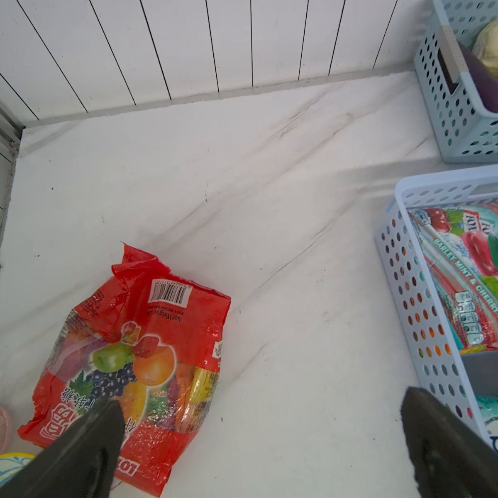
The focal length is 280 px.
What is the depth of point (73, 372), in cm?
22.4
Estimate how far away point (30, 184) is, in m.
0.377
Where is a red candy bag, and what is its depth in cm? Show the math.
Position in the image: (136, 351)
Endpoints: (60, 334), (210, 400)
Size in the image = √((210 − 60)² + (400 − 334)²) = 164 px
True size ≈ 14.4 cm
Depth = focal length × true size ÷ size in the image = 280 × 14.4 ÷ 164 = 24.6 cm
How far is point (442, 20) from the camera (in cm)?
35.1
